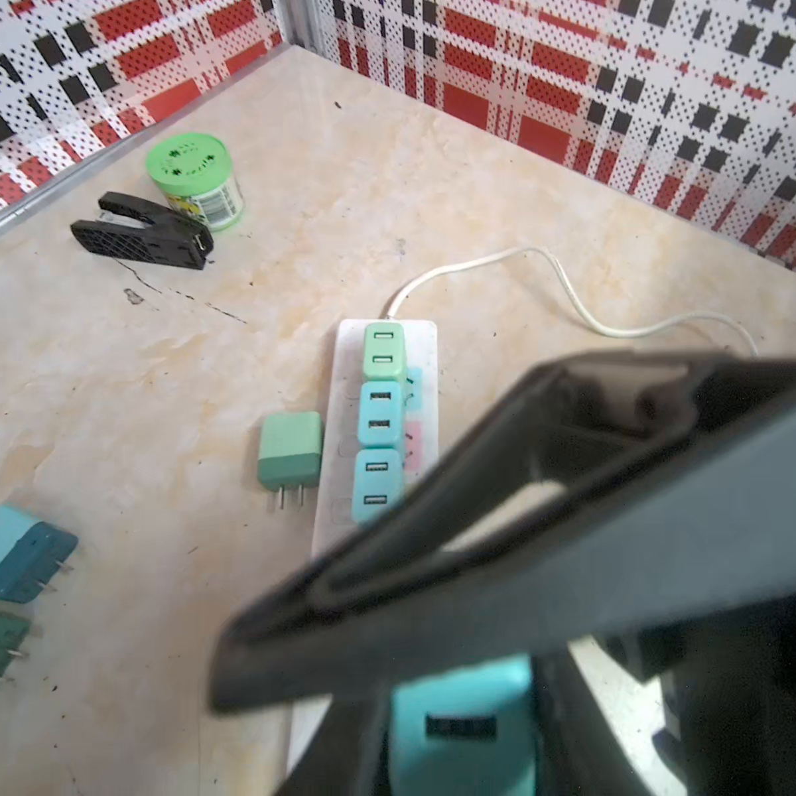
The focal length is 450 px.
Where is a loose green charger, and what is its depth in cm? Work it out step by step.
Location: (291, 452)
Edge pixels: (259, 457), (320, 461)
Size in pixels = √((320 − 259)² + (461 − 457)²) = 61 px
Physical size ≈ 4.1 cm
Distance = focal length × physical size / size in pixels = 450 × 4.1 / 61 = 30.2 cm
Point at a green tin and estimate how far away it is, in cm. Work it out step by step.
Location: (192, 170)
Edge pixels: (168, 201), (231, 162)
Size in pixels = √((231 − 168)² + (201 − 162)²) = 74 px
Physical size ≈ 6.3 cm
Distance = focal length × physical size / size in pixels = 450 × 6.3 / 74 = 38.3 cm
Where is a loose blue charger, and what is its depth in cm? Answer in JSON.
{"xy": [12, 558], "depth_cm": 26.3}
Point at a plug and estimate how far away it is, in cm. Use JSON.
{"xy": [460, 724], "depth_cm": 7.5}
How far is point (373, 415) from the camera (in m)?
0.266
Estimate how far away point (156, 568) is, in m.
0.290
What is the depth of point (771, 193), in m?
0.483
